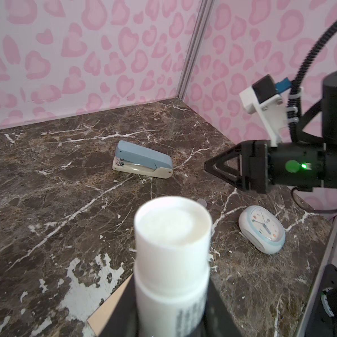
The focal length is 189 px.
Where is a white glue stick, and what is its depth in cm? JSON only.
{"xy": [172, 248], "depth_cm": 4.9}
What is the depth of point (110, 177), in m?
0.455
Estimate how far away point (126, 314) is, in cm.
6.6
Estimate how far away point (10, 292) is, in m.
0.272
